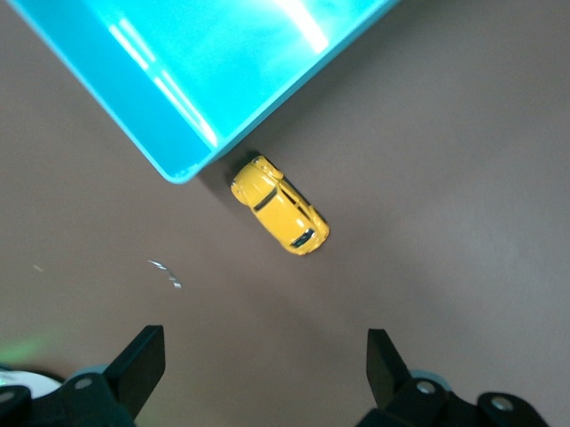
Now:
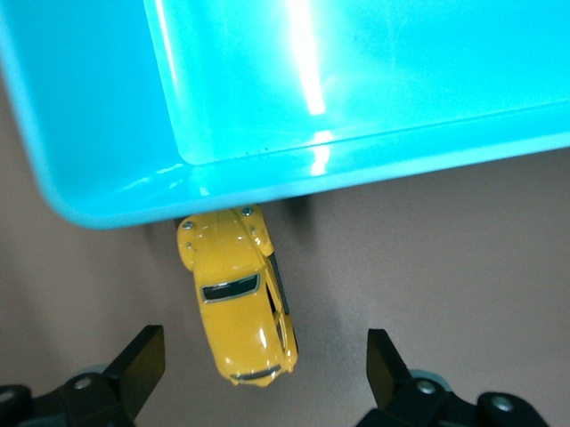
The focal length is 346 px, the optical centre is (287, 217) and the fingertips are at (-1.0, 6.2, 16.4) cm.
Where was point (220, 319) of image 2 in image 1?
[266, 218]
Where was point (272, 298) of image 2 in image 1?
[289, 196]
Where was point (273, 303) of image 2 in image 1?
[292, 198]
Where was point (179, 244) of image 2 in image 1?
[234, 193]
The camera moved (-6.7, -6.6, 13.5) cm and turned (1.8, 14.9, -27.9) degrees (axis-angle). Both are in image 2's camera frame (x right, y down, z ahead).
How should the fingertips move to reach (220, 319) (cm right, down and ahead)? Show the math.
Match in image 1: (266, 218)
Lens distortion: small
Without the rotation = (266, 218) rotated by (-1.8, -14.9, 27.9) degrees = (175, 196)
Disparity in y = 196 - 319 = -123 px
Pixels from centre = 196 - 217 = -21 px
Depth = (focal length * move down - pixels from centre * move ahead) / disparity = (346 * (-6.6) - (-21) * 13.5) / (-123) = (-2283.6 - (-283.5)) / (-123) = -2000.1 / (-123) = 16.3 cm
Right of the camera = (x - centre x) * depth / focal length = (220 - 287) * 16.3 / 346 = -3.2 cm
Down from the camera = (y - centre y) * depth / focal length = (319 - 217) * 16.3 / 346 = 4.8 cm
Offset = (right, down, depth) - fingertips = (-3.2, 4.8, 16.3) - (-1.0, 6.2, 16.4) = (-2.2, -1.4, -0.1) cm
Between the fingers? maybe
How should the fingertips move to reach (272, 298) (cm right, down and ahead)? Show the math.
Match in image 1: (289, 196)
Lens distortion: small
Without the rotation = (289, 196) rotated by (-1.8, -14.9, 27.9) degrees = (208, 188)
Disparity in y = 188 - 298 = -110 px
Pixels from centre = 188 - 217 = -29 px
Depth = (focal length * move down - pixels from centre * move ahead) / disparity = (346 * (-6.6) - (-29) * 13.5) / (-110) = (-2283.6 - (-391.5)) / (-110) = -1892.1 / (-110) = 17.2 cm
Right of the camera = (x - centre x) * depth / focal length = (272 - 287) * 17.2 / 346 = -0.7 cm
Down from the camera = (y - centre y) * depth / focal length = (298 - 217) * 17.2 / 346 = 4.0 cm
Offset = (right, down, depth) - fingertips = (-0.7, 4.0, 17.2) - (-1.0, 6.2, 16.4) = (0.3, -2.2, 0.8) cm
Between the fingers? no
